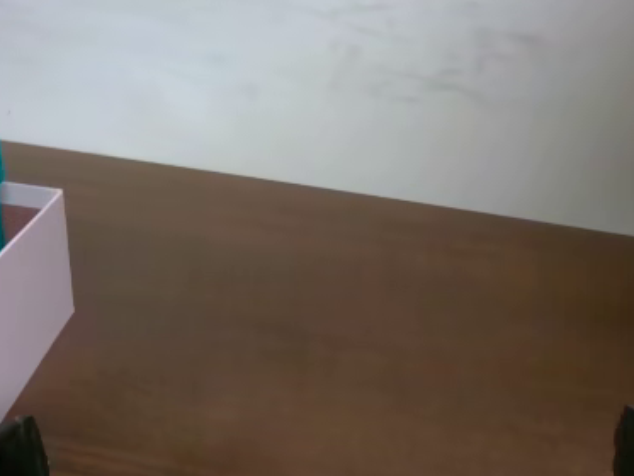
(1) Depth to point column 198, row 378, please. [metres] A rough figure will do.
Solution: Around 0.34 metres
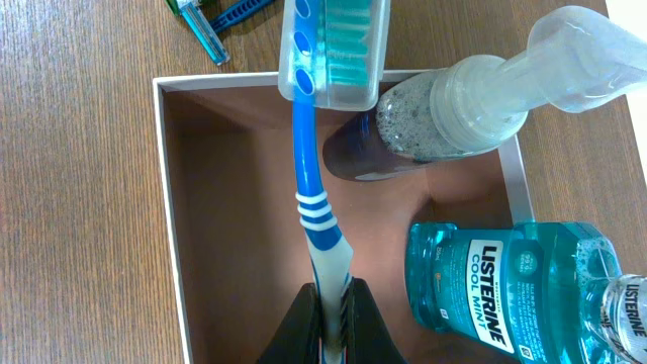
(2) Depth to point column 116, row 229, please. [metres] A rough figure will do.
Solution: Around 0.21 metres
